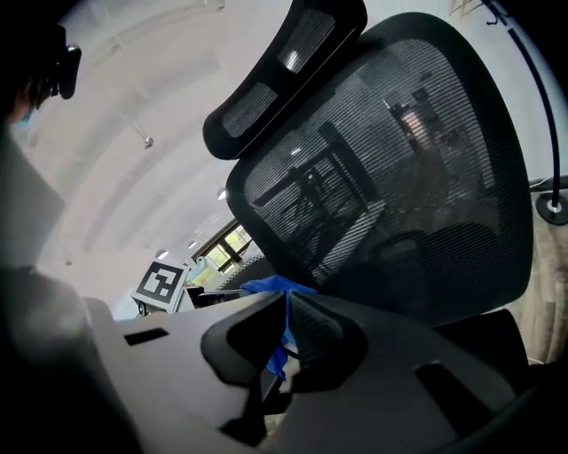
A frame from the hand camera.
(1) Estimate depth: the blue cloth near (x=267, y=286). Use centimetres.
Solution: 19.3 cm
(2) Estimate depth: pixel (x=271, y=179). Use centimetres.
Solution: 24.1 cm
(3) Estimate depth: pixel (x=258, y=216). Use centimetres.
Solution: 28.2 cm
